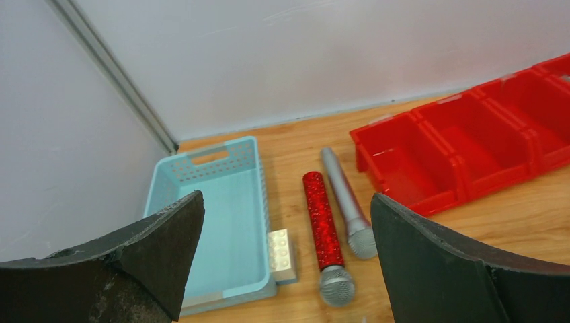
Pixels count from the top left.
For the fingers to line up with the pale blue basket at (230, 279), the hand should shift 9.6 centimetres left.
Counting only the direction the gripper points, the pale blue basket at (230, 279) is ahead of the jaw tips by 7.1 centimetres.
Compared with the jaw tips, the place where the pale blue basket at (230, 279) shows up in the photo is lower.
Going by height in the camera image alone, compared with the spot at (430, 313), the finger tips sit higher.
